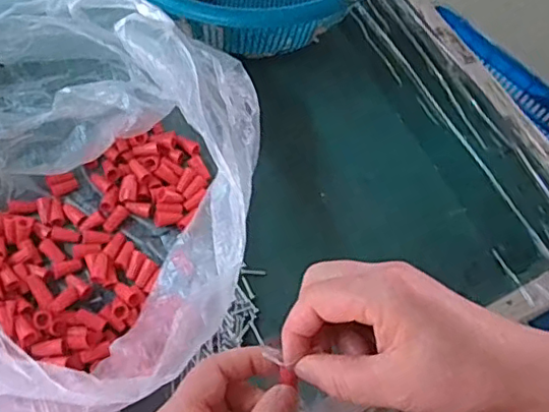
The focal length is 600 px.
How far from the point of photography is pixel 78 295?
0.452 m

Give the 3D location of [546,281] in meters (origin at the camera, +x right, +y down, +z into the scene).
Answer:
(0.220, 0.059, 0.514)

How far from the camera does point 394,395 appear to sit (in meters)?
0.307

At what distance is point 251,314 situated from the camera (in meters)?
0.469

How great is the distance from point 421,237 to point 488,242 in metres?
0.056

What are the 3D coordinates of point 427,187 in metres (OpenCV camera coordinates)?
(0.132, -0.017, 0.533)

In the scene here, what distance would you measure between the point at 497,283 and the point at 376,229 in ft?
0.342

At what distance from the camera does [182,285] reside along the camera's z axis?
0.442 m

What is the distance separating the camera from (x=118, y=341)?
42.7cm

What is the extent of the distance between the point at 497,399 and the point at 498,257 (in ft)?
0.772

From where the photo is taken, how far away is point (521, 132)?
569mm

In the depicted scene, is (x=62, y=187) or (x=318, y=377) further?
(x=62, y=187)

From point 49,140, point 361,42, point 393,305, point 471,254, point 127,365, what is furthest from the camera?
point 361,42

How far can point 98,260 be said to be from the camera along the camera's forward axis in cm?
46.2

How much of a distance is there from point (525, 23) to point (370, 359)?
75.00 inches

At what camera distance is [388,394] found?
1.013 feet

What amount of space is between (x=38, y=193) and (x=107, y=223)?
0.063 metres

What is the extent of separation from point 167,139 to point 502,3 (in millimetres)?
1820

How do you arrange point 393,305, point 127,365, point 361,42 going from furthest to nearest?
point 361,42 → point 127,365 → point 393,305

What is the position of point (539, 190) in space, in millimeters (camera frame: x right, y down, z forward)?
(232, -15, 548)

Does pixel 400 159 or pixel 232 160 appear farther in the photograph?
pixel 400 159

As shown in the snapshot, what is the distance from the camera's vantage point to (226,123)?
45.0 centimetres

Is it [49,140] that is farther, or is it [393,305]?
[49,140]
